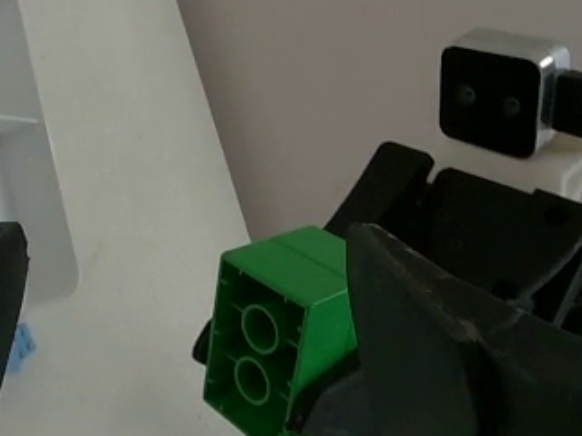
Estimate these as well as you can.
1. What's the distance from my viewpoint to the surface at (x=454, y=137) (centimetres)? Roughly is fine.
29 cm
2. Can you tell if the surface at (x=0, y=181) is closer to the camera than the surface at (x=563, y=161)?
No
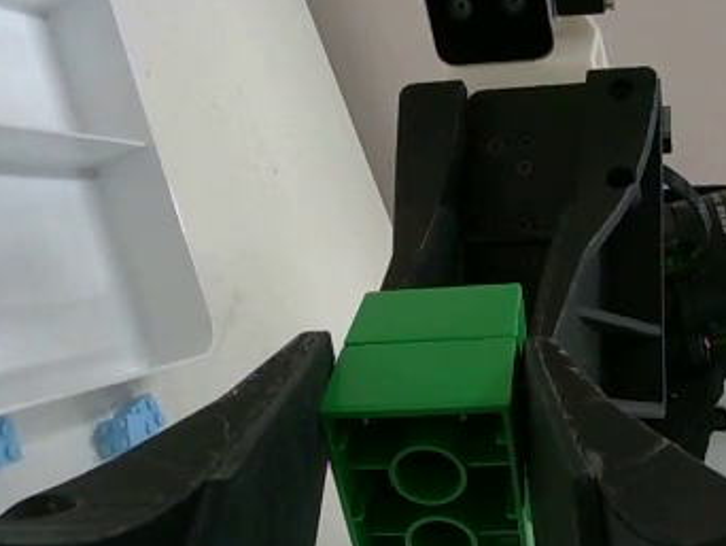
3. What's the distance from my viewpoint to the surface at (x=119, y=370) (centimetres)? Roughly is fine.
38 cm
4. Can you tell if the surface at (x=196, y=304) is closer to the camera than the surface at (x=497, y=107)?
No
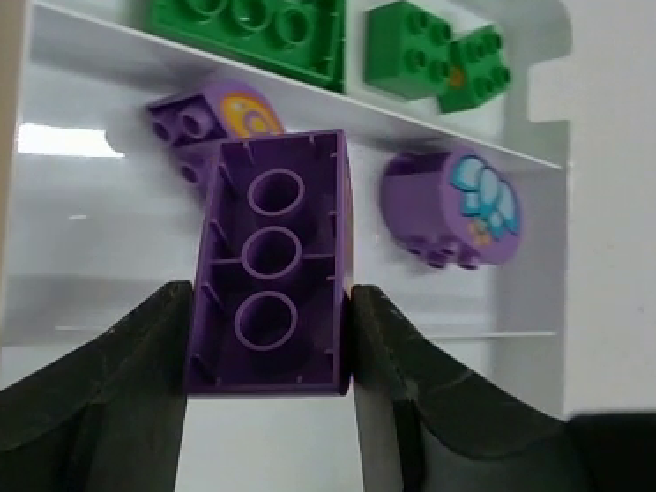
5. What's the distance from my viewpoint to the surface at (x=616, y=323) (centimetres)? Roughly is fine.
46 cm
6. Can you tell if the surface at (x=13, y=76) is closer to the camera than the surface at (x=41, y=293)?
Yes
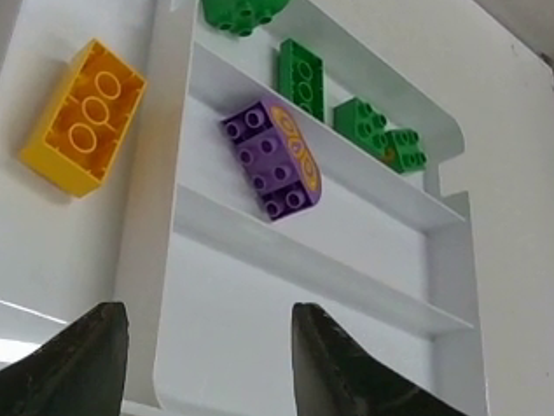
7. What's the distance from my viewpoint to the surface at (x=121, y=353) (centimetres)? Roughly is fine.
14 cm
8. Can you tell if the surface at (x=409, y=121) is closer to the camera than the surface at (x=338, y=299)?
No
